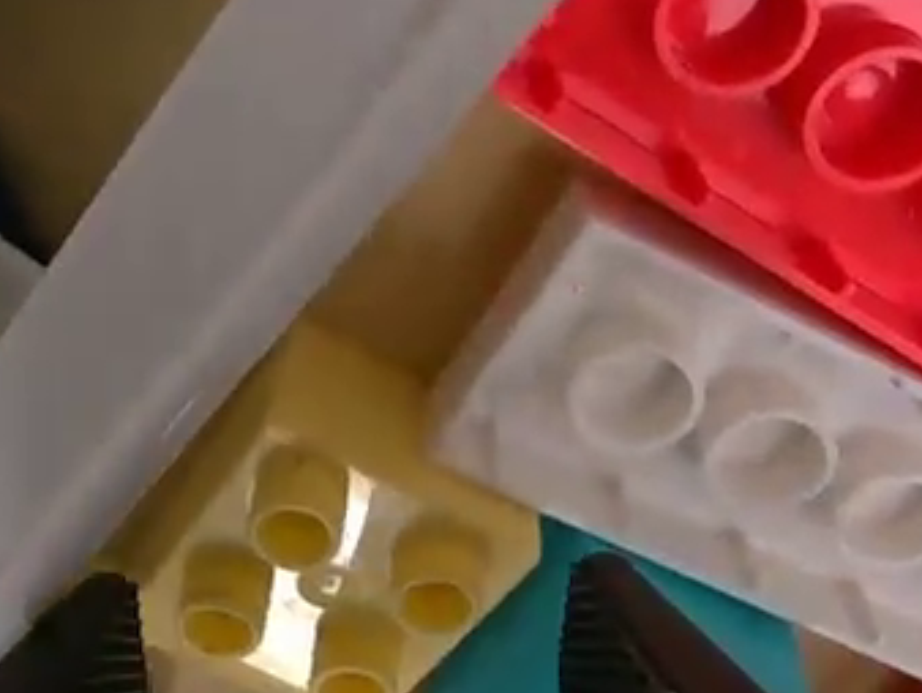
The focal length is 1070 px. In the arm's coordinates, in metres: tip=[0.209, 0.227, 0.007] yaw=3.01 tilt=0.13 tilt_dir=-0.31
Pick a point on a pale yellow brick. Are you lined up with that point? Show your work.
Pale yellow brick: pixel (394, 568)
Going straight down, the gripper lands at: (371, 522)
Offset right in the image ≈ 0.003 m
Offset up in the image ≈ -0.006 m
Image right, in the arm's axes = (cos(yaw), sin(yaw)) = (cos(3.01), sin(3.01)) = (-0.991, 0.131)
Image up, in the arm's axes = (-sin(yaw), cos(yaw)) = (-0.131, -0.991)
Move = offset right * image right + offset up * image up = 0.003 * (-0.991, 0.131) + (-0.006) * (-0.131, -0.991) = (-0.002, 0.006) m
Goal = tip + move = (0.209, 0.227) + (-0.002, 0.006) = (0.207, 0.233) m
Length of the move = sqrt((-0.002)^2 + 0.006^2) = 0.006 m
Lined up (within 0.02 m)? 0.006 < 0.02, so yes
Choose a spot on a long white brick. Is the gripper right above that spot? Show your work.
Long white brick: pixel (762, 456)
Going straight down, the gripper lands at: (371, 522)
Offset right in the image ≈ 0.039 m
Offset up in the image ≈ 0.005 m
Image right, in the arm's axes = (cos(yaw), sin(yaw)) = (cos(3.01), sin(3.01)) = (-0.991, 0.131)
Image up, in the arm's axes = (-sin(yaw), cos(yaw)) = (-0.131, -0.991)
Move = offset right * image right + offset up * image up = 0.039 * (-0.991, 0.131) + 0.005 * (-0.131, -0.991) = (-0.039, 0.000) m
Goal = tip + move = (0.209, 0.227) + (-0.039, 0.000) = (0.170, 0.227) m
Length of the move = sqrt((-0.039)^2 + 0.000^2) = 0.039 m
Lined up (within 0.02 m)? 0.039 >= 0.02, so no
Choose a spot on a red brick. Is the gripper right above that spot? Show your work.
Red brick: pixel (885, 105)
Going straight down, the gripper lands at: (371, 522)
Offset right in the image ≈ 0.044 m
Offset up in the image ≈ 0.043 m
Image right, in the arm's axes = (cos(yaw), sin(yaw)) = (cos(3.01), sin(3.01)) = (-0.991, 0.131)
Image up, in the arm's axes = (-sin(yaw), cos(yaw)) = (-0.131, -0.991)
Move = offset right * image right + offset up * image up = 0.044 * (-0.991, 0.131) + 0.043 * (-0.131, -0.991) = (-0.049, -0.037) m
Goal = tip + move = (0.209, 0.227) + (-0.049, -0.037) = (0.160, 0.190) m
Length of the move = sqrt((-0.049)^2 + (-0.037)^2) = 0.061 m
Lined up (within 0.02 m)? 0.061 >= 0.02, so no
